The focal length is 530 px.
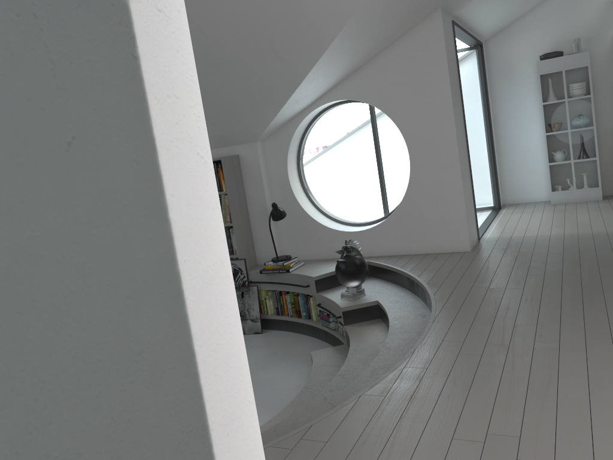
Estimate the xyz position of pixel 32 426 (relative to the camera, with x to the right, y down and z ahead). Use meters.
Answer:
(-0.36, 0.28, 0.70)

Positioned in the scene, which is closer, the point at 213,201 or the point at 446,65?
the point at 213,201

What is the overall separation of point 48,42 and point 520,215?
7005mm

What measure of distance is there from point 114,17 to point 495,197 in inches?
295

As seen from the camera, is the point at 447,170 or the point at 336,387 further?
the point at 447,170

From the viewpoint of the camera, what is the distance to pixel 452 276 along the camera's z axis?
4.66 metres

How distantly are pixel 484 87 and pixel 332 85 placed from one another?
291cm

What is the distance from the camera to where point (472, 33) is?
6880 mm

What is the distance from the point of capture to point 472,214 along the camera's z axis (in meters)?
5.76

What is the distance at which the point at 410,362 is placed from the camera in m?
3.04

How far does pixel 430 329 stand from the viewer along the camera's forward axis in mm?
3488

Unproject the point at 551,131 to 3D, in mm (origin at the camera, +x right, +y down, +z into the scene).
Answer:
(12614, -4259, 27372)

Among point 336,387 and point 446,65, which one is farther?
point 446,65

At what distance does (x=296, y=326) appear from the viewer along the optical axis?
5.88m

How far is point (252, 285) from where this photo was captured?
6171 mm

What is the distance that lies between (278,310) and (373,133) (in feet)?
59.9

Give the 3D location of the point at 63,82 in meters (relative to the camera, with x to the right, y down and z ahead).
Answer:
(-0.36, -0.20, 0.79)

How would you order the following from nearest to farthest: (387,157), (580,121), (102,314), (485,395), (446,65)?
(102,314), (485,395), (446,65), (580,121), (387,157)

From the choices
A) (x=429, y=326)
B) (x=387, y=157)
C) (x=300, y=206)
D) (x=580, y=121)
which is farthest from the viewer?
(x=387, y=157)

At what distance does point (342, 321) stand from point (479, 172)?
25.8 meters

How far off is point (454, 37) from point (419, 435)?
14.9 ft

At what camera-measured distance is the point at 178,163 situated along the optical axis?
3.29 feet

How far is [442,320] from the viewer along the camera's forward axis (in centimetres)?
363
